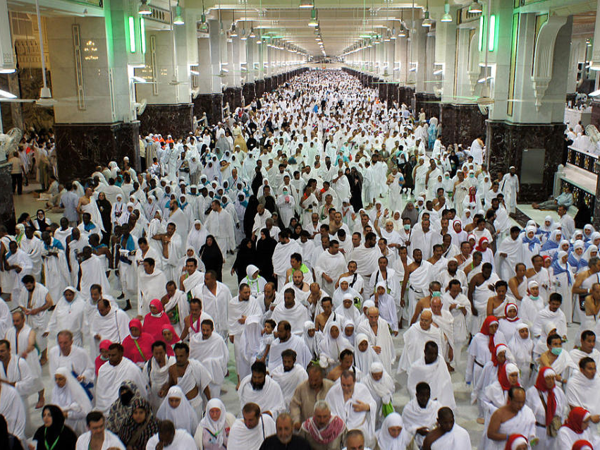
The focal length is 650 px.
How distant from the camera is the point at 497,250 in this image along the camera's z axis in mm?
9623

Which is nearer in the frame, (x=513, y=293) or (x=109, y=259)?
(x=513, y=293)

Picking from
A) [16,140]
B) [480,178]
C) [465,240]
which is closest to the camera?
[465,240]

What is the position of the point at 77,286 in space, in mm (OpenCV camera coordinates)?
(-2992, 819, 8752)

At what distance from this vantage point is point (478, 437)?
19.7 feet

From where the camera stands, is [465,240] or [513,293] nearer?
[513,293]

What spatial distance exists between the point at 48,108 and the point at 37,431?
60.3ft

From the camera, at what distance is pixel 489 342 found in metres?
6.04

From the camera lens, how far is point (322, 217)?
10866mm

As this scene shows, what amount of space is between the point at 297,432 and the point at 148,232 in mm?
5217

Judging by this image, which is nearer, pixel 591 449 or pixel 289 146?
pixel 591 449

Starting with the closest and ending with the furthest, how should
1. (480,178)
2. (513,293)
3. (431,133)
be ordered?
(513,293), (480,178), (431,133)

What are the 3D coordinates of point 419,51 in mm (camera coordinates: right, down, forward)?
(5181, -7556, 28280)

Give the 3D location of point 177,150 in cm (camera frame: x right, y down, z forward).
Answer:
(-317, -192, 1684)

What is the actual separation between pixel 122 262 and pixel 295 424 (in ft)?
15.7

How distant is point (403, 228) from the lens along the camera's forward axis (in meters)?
9.81

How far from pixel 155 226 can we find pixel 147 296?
207cm

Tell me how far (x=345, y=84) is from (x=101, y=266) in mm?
56450

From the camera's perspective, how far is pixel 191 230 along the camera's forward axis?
31.0ft

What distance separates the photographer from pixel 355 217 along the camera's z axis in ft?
35.3

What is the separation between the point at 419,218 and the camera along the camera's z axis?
10.5 metres

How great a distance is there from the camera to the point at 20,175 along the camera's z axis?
15937 mm

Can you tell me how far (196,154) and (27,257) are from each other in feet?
26.9
